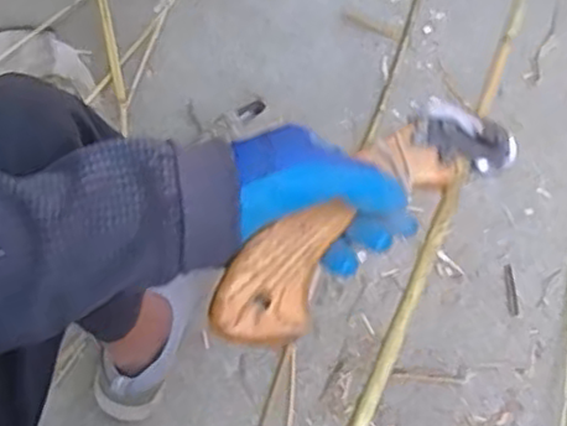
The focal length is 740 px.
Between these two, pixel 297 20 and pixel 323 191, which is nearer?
pixel 323 191

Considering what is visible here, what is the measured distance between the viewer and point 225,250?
0.412m

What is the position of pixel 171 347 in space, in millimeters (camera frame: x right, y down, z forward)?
(-123, 147, 814)

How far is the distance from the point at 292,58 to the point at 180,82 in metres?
0.167

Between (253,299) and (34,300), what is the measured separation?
0.375 feet

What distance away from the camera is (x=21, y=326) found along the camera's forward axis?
388mm

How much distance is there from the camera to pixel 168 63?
99.4 cm

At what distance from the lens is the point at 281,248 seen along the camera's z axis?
41.2cm

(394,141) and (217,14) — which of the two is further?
(217,14)

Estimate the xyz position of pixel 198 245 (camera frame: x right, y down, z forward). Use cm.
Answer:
(-4.7, 1.8, 40.5)

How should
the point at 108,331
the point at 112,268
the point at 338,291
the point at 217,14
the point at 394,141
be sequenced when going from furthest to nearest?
the point at 217,14 → the point at 338,291 → the point at 108,331 → the point at 394,141 → the point at 112,268

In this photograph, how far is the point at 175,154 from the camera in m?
0.385

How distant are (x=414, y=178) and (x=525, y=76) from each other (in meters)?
0.661

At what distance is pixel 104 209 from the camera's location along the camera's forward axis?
0.376 meters

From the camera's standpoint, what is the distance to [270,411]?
35.14 inches

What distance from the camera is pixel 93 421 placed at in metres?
0.864

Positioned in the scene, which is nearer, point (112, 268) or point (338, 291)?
point (112, 268)

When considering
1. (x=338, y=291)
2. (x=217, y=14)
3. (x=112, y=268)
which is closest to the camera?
(x=112, y=268)

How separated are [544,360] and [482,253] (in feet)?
0.481

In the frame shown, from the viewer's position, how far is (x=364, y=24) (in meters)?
1.055

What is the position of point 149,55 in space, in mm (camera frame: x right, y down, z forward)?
(-182, -214, 987)

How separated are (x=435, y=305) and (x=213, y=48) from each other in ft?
1.482

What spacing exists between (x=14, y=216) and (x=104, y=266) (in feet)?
0.176
